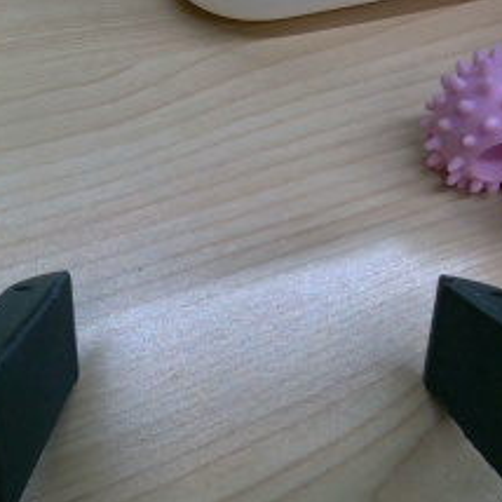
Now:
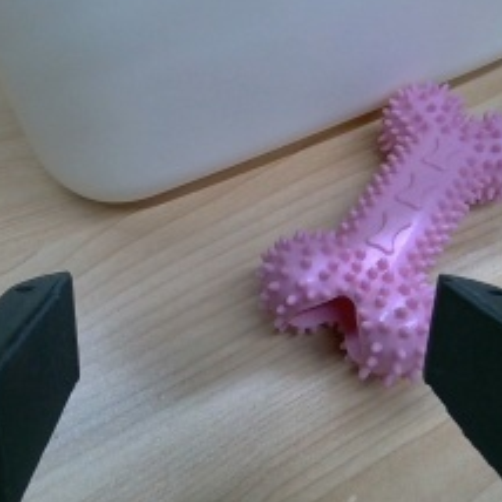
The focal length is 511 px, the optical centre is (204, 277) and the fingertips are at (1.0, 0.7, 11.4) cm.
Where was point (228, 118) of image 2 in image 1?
out of view
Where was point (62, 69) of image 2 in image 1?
out of view
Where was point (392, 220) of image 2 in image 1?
out of view
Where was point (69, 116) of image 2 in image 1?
out of view
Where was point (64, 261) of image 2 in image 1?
[166, 81]
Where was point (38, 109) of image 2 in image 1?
out of view
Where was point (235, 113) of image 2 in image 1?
out of view
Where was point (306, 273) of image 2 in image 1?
out of view
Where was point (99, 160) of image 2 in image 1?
out of view
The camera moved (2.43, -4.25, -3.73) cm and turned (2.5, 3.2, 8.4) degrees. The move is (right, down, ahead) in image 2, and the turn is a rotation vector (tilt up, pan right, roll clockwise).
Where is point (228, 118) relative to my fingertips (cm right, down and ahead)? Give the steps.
In image 1: out of view, so can't triangulate
Depth by eye ~ 17.5 cm
Right of the camera = (x - centre x) * depth / focal length = (228 - 204) * 17.5 / 511 = 0.8 cm
Down from the camera = (y - centre y) * depth / focal length = (118 - 277) * 17.5 / 511 = -5.4 cm
Offset = (right, down, depth) - fingertips = (0.8, -5.4, 17.5) - (1.0, 0.7, 11.4) = (-0.2, -6.1, 6.1) cm
Would closing now pinch that exact spot? no
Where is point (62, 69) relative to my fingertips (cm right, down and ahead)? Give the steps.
In image 1: out of view, so can't triangulate
Depth by eye ~ 13.8 cm
Right of the camera = (x - centre x) * depth / focal length = (62 - 204) * 13.8 / 511 = -3.8 cm
Down from the camera = (y - centre y) * depth / focal length = (69 - 277) * 13.8 / 511 = -5.6 cm
Offset = (right, down, depth) - fingertips = (-3.8, -5.6, 13.8) - (1.0, 0.7, 11.4) = (-4.8, -6.3, 2.4) cm
Would closing now pinch that exact spot? no
